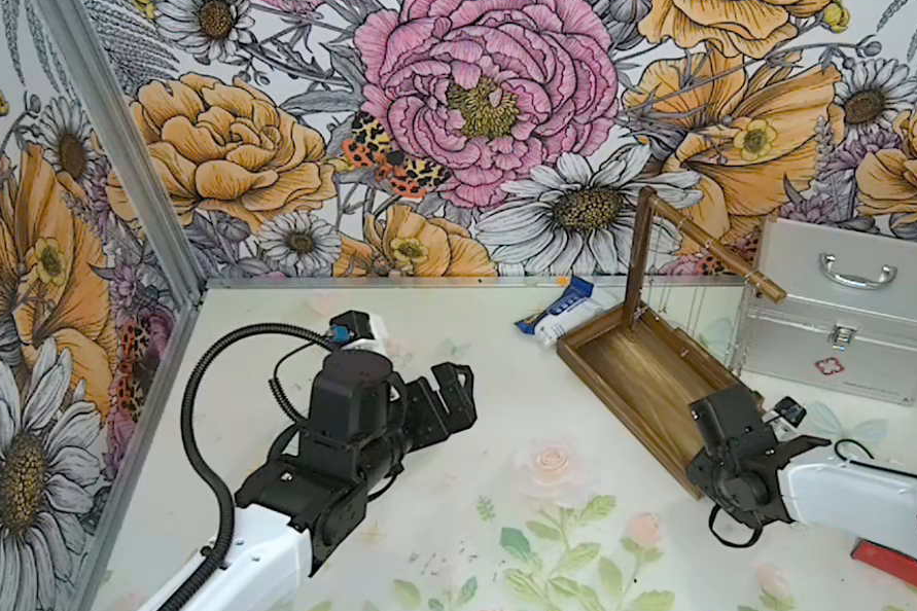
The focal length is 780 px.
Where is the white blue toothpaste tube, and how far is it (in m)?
(565, 311), 1.158 m
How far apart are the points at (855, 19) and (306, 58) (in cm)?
68.2
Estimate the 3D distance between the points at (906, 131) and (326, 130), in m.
0.79
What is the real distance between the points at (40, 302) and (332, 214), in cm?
41.4
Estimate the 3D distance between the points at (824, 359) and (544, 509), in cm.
43.5
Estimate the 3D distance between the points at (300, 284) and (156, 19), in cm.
45.5
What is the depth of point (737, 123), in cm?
106.6
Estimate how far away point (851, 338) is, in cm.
102.3
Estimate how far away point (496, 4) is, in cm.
93.8
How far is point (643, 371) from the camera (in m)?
1.13
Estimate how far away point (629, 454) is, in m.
1.05
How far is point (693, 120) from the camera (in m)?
1.06
